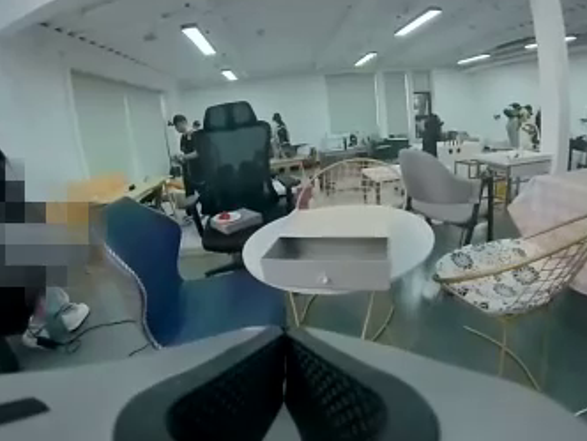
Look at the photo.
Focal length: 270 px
the grey box at (306, 271) length estimate: 0.232 meters
depth to the grey box at (306, 271): 0.467 meters
